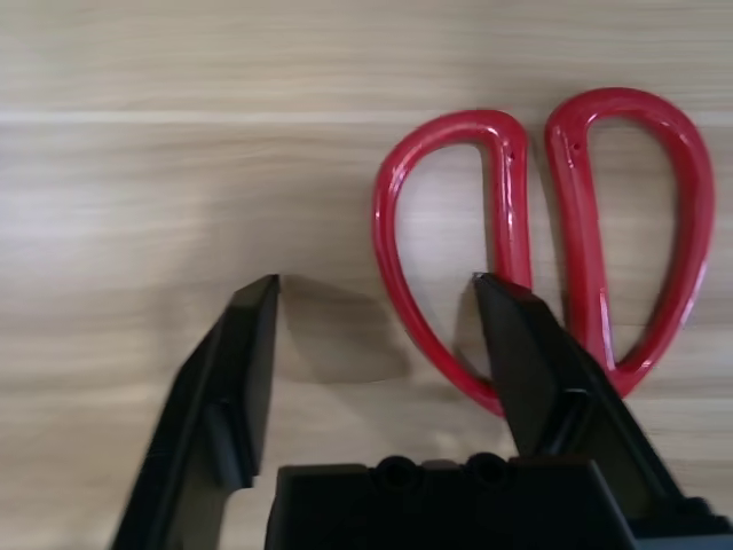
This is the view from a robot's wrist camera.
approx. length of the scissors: 8 cm
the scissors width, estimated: 4 cm
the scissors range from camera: 13 cm
